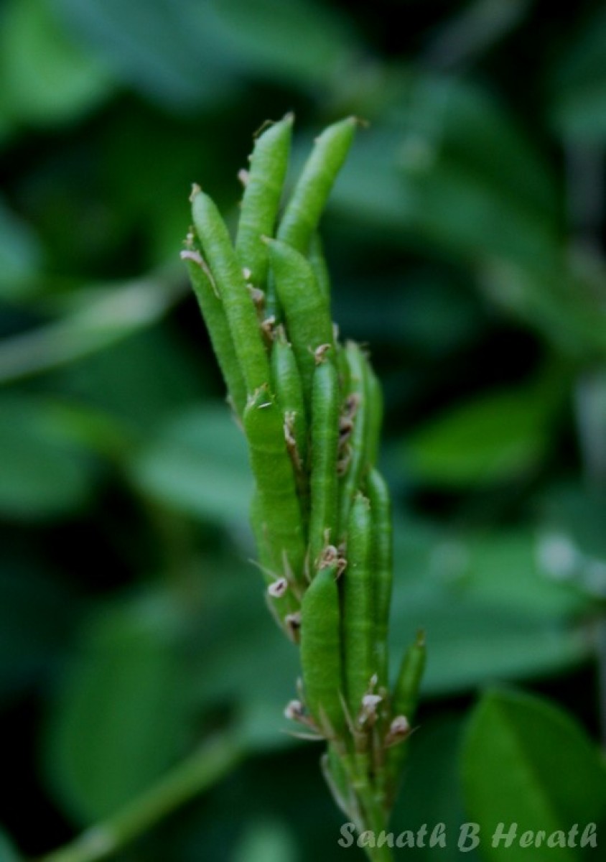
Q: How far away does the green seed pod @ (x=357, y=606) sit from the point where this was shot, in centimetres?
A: 13.2 centimetres
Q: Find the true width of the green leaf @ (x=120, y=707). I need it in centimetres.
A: 1.9 centimetres
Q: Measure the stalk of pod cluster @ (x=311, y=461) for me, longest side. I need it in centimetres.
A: 5.6 centimetres
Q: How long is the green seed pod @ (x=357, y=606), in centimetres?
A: 1.8 centimetres
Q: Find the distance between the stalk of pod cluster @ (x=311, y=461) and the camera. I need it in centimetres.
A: 13.1 centimetres
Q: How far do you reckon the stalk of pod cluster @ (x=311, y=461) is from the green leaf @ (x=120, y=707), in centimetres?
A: 12.1 centimetres
